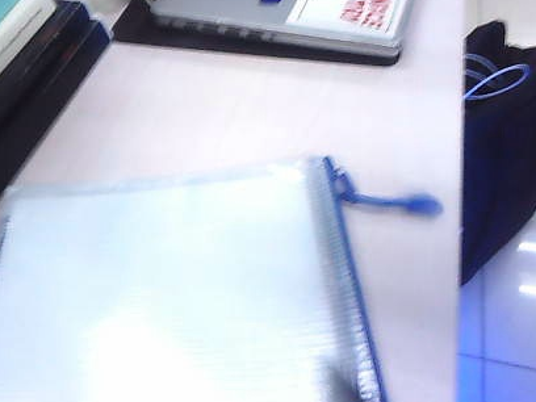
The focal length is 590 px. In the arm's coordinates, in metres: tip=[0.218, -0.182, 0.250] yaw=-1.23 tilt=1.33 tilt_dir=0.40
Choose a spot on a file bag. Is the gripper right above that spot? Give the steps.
File bag: at (171, 315)
Going straight down, the gripper lands: below the image
Offset right in the image ≈ -0.053 m
Offset up in the image ≈ 0.144 m
Image right, in the arm's axes = (cos(yaw), sin(yaw)) = (cos(-1.23), sin(-1.23)) = (0.334, -0.942)
Image up, in the arm's axes = (-sin(yaw), cos(yaw)) = (0.942, 0.334)
Move = offset right * image right + offset up * image up = -0.053 * (0.334, -0.942) + 0.144 * (0.942, 0.334) = (0.118, 0.098) m
New position = tip + move = (0.218, -0.182) + (0.118, 0.098) = (0.336, -0.084) m
Length of the move = sqrt(0.118^2 + 0.098^2) = 0.153 m
Lined up (within 0.02 m)? 0.153 >= 0.02, so no
